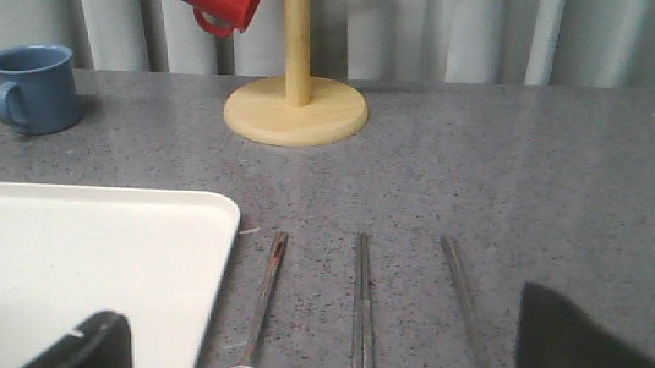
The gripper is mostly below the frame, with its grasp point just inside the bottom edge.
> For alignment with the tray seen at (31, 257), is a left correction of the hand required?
Yep.
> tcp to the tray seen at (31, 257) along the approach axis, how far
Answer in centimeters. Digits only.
28.3
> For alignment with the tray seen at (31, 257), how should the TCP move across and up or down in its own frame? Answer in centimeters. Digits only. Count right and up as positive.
[-20.6, -12.7]
